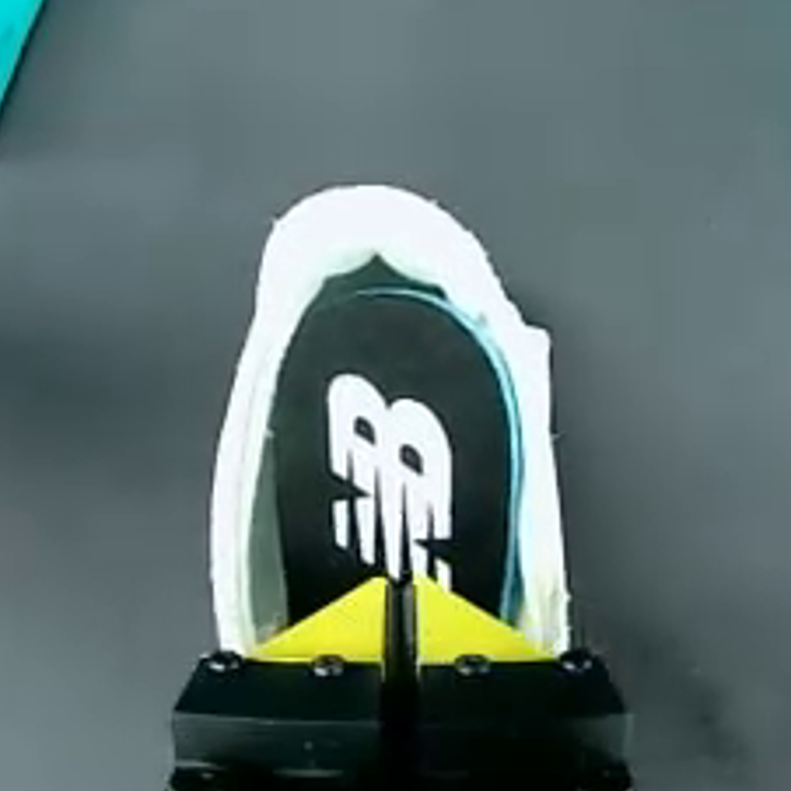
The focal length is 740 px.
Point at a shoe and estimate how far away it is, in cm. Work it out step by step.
Position in the image: (383, 449)
Edges: (226, 417), (548, 420)
Span in the image = √((548 − 226)² + (420 − 417)²) = 322 px
Physical span ≈ 7.3 cm
Distance = focal length × physical span / span in the image = 740 × 7.3 / 322 = 16.8 cm
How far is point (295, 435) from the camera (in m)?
0.17
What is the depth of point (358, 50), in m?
0.29
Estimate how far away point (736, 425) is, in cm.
23.8
